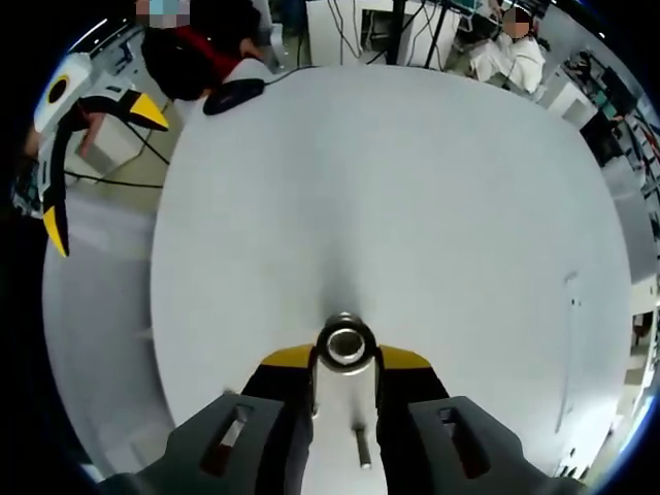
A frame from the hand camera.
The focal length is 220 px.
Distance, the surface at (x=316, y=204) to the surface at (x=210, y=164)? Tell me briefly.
Roughly 16.3 centimeters.
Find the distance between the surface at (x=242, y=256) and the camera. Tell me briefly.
20.6 centimeters or so.
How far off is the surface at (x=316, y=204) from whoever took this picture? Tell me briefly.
It's 21.8 centimeters away.
